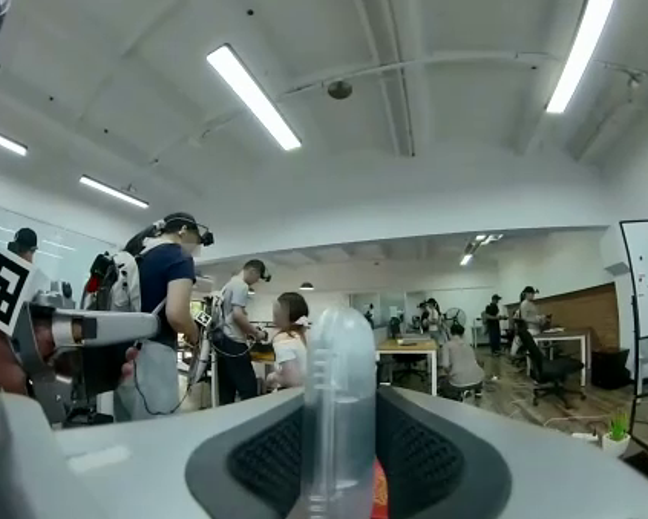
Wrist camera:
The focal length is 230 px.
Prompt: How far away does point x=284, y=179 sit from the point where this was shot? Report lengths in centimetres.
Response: I'd estimate 383.0cm.

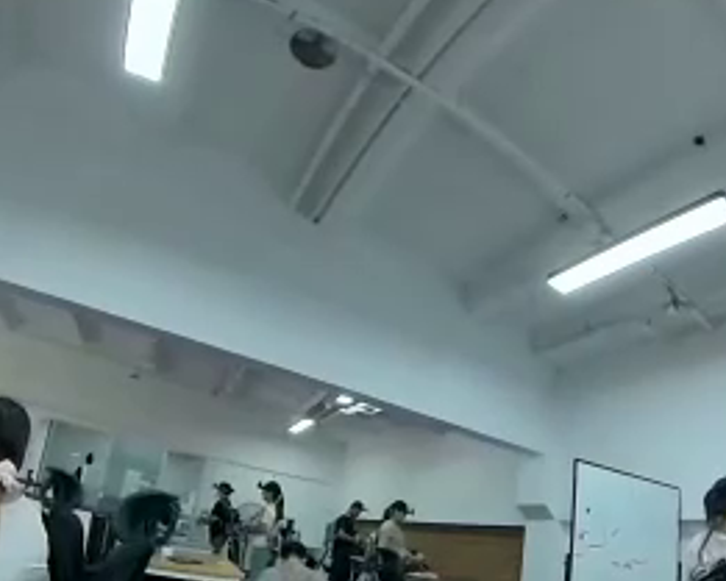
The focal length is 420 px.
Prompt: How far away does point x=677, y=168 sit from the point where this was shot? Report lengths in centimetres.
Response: I'd estimate 223.9cm.

